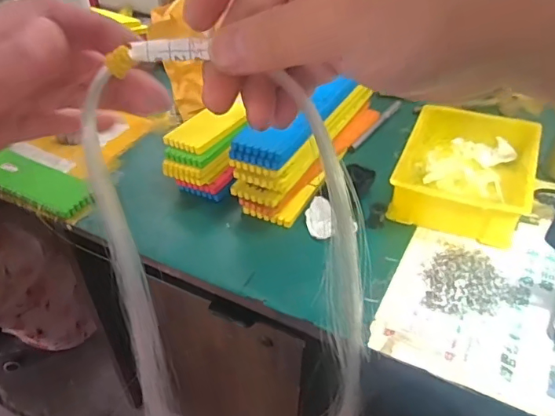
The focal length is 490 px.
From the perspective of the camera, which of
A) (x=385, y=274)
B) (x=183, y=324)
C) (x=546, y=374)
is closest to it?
(x=546, y=374)

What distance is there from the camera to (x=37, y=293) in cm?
108.4

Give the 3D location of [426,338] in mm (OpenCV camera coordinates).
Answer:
(174, 155, 582)

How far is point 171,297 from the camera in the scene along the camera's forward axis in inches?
33.21

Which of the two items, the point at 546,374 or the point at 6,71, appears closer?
the point at 6,71

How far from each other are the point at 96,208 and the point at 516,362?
2.017 feet

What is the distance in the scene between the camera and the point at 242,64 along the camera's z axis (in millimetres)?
206

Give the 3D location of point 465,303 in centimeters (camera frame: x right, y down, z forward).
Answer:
(23.0, 12.0, 61.9)

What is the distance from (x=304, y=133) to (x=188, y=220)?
8.62 inches

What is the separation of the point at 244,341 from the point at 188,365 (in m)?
0.19

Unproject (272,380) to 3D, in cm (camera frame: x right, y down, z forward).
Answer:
(-1.1, 31.5, 87.0)

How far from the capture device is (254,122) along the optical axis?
22.0 centimetres

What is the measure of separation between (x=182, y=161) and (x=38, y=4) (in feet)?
1.74

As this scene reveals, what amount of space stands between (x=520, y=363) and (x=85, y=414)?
1.13 metres

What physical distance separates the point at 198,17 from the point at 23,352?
1418 mm

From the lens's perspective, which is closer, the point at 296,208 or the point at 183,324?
the point at 296,208

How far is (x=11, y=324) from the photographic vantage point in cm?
103.4

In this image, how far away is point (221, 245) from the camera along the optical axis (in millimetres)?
708

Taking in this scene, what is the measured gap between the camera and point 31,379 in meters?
1.31

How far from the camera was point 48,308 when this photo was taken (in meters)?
1.11

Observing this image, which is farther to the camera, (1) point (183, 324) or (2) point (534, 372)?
(1) point (183, 324)

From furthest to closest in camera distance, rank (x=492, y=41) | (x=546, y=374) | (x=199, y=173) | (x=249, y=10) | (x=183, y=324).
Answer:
(x=183, y=324), (x=199, y=173), (x=546, y=374), (x=249, y=10), (x=492, y=41)

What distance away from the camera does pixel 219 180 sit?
757 mm
